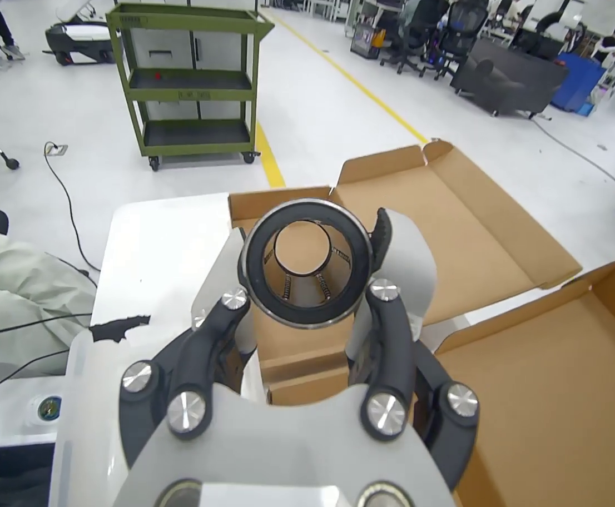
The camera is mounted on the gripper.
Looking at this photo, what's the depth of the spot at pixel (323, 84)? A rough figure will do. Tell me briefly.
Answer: From the lens, the spot at pixel (323, 84) is about 109 in away.
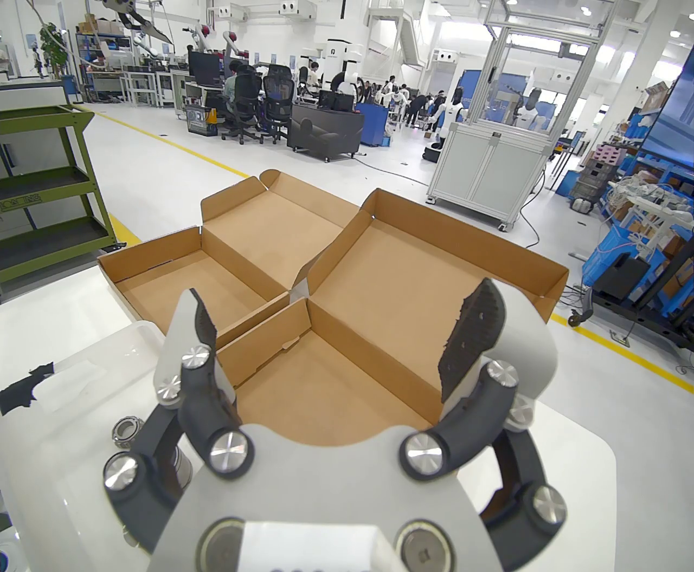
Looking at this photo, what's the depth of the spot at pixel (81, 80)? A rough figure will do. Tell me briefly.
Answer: From the lens, the spot at pixel (81, 80) is about 165 in away.
